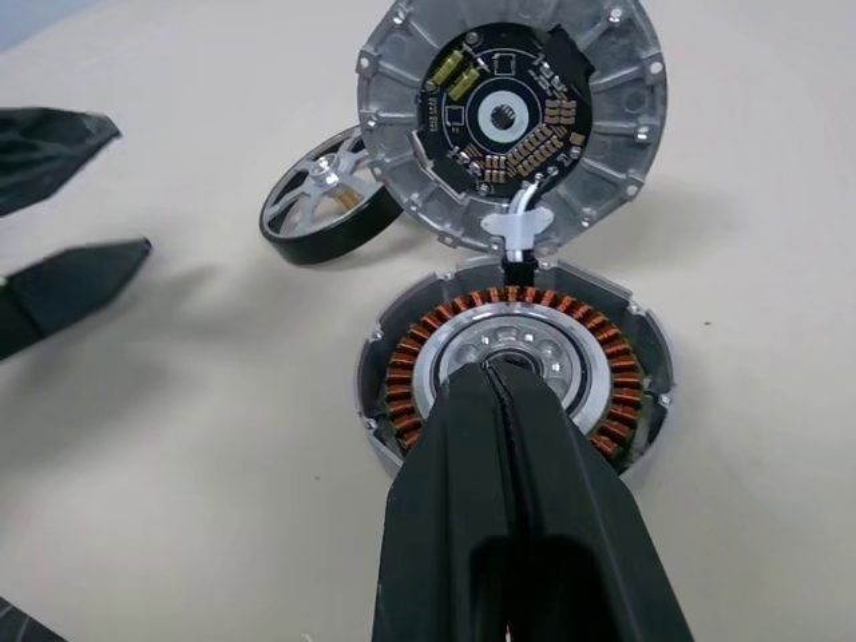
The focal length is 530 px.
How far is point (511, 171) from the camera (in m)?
0.172
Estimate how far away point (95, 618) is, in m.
0.158
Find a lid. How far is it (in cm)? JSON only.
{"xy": [488, 99], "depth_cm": 16.0}
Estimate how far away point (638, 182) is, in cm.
15.7
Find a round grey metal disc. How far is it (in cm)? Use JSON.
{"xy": [613, 32], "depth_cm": 13.7}
